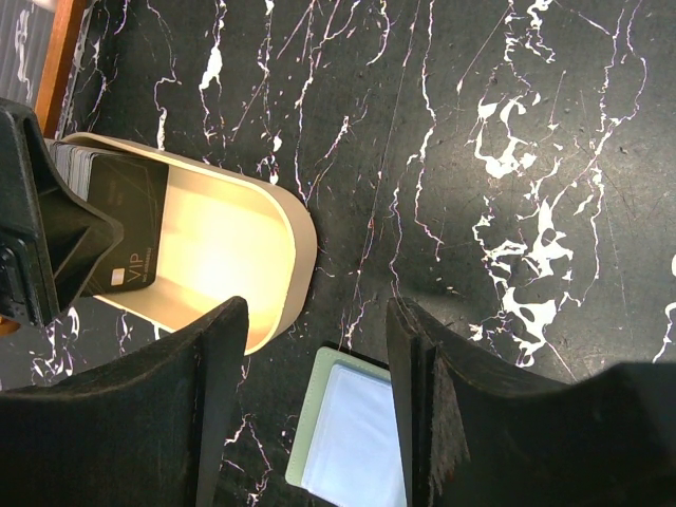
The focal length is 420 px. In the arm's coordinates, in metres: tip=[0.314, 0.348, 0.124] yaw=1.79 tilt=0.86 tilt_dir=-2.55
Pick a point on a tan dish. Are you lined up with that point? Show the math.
Tan dish: pixel (238, 237)
Spot straight below the gripper: (388, 270)
Gap right in the image ~ -0.098 m
Gap up in the image ~ 0.018 m
Image right, in the arm's axes = (cos(yaw), sin(yaw)) = (cos(1.79), sin(1.79)) = (-0.217, 0.976)
Image up, in the arm's axes = (-sin(yaw), cos(yaw)) = (-0.976, -0.217)
Move = gap right * image right + gap up * image up = -0.098 * (-0.217, 0.976) + 0.018 * (-0.976, -0.217) = (0.004, -0.100) m
Target = tip + move = (0.314, 0.348) + (0.004, -0.100) = (0.318, 0.248) m
Distance to move = sqrt(0.004**2 + (-0.100)**2) = 0.100 m
Lined up (within 0.02 m)? 0.100 >= 0.02, so no
